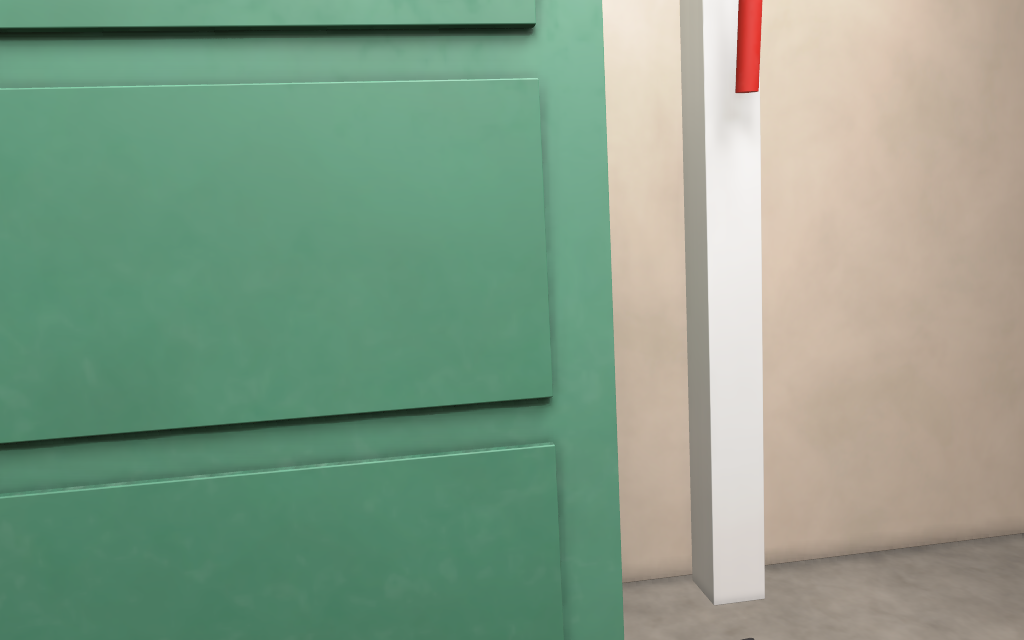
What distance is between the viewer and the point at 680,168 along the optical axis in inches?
51.27

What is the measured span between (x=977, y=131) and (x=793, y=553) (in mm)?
918

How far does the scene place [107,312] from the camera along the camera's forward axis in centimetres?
65.0

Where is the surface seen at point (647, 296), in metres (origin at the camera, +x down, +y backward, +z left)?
(-0.044, -1.320, -0.256)

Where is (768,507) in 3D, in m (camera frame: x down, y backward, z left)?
(0.377, -1.405, -0.515)

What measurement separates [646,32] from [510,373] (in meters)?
0.835

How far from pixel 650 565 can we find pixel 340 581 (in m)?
0.835

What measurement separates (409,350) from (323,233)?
140 mm

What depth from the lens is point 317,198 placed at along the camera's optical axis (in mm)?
666

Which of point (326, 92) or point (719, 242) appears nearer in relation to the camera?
point (326, 92)

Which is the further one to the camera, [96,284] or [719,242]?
[719,242]

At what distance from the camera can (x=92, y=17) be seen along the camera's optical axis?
621mm

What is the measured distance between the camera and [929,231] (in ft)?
4.564

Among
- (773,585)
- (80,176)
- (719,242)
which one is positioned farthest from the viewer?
(773,585)

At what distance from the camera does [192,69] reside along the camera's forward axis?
0.647 m

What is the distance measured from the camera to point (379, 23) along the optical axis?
65.7 cm

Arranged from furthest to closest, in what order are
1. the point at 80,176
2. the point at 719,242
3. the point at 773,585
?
the point at 773,585 > the point at 719,242 > the point at 80,176

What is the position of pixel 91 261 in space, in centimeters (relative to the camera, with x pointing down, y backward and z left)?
(-5.4, -64.3, 38.7)

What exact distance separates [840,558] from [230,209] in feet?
4.440

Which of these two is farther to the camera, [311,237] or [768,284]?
[768,284]

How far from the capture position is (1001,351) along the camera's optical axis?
4.739ft

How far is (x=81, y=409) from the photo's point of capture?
0.656m

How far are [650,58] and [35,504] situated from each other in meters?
1.135
